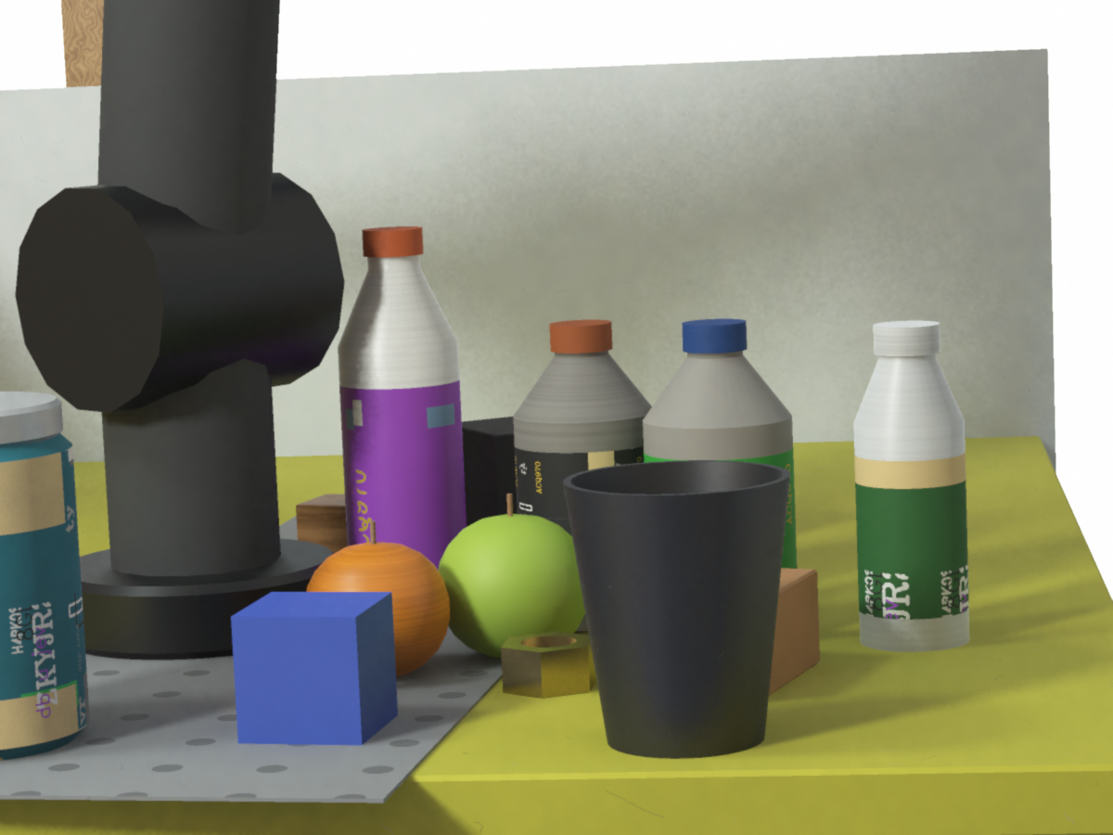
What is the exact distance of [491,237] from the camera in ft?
6.709

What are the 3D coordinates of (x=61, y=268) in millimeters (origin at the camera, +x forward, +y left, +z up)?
(1417, 233, 70)

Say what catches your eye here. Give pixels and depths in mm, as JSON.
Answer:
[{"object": "block", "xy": [314, 668], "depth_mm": 1222}]

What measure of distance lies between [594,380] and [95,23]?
1987 millimetres

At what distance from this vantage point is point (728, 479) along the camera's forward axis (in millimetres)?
1238

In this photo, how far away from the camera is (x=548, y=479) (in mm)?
1429

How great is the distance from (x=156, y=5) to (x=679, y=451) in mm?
315

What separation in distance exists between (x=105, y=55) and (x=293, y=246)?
0.126m

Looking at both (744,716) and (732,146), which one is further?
(732,146)

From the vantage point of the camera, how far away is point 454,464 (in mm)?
1493

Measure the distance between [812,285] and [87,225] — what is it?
73.9 centimetres

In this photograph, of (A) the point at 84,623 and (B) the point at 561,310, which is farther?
(B) the point at 561,310

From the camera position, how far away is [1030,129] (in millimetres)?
2000

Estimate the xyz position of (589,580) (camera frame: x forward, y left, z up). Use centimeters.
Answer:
(119.0, -1.3, -6.4)

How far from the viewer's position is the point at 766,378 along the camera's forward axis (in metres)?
2.040

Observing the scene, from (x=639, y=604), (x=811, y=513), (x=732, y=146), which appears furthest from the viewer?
(x=732, y=146)

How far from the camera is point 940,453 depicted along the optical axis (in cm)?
135.4

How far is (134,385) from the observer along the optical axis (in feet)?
4.567
